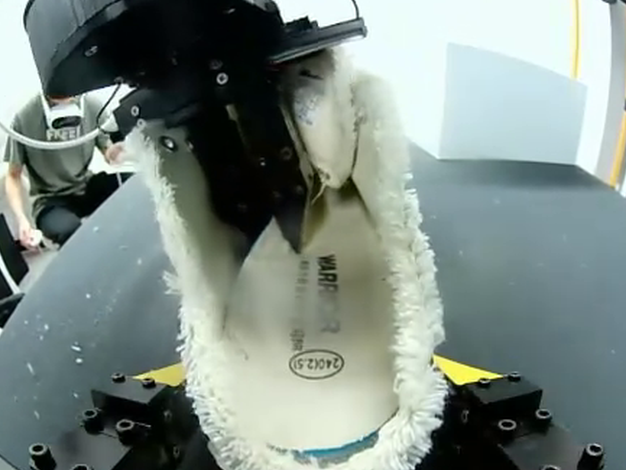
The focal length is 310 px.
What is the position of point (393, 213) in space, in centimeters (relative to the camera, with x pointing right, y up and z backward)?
(2.4, 0.7, -9.0)

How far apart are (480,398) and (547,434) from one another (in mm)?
22

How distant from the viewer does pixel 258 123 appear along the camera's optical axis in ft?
0.396

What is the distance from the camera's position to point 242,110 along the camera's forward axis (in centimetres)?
11.7

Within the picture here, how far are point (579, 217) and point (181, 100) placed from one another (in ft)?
1.075

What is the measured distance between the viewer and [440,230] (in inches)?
7.85

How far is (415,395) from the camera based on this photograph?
0.227ft

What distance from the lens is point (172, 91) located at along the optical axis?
0.108 m

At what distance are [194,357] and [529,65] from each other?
1.447ft

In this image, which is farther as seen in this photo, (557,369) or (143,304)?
(143,304)

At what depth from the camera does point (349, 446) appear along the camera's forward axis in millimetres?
67

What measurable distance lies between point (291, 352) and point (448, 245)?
13.2cm

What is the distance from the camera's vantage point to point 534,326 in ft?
0.395

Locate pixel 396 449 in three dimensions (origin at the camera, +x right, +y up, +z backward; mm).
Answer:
(21, -53, -61)

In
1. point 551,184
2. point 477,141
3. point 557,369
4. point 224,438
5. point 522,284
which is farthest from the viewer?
point 477,141

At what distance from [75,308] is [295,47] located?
18.8 cm

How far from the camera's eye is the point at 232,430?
65 mm

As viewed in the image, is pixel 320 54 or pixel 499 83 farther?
pixel 499 83

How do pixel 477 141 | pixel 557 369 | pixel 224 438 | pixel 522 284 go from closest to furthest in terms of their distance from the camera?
pixel 224 438, pixel 557 369, pixel 522 284, pixel 477 141

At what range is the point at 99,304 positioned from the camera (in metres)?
0.148

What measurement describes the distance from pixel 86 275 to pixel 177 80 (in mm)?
154

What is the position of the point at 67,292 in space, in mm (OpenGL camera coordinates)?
(-169, -36, -157)

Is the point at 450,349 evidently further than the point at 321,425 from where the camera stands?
Yes
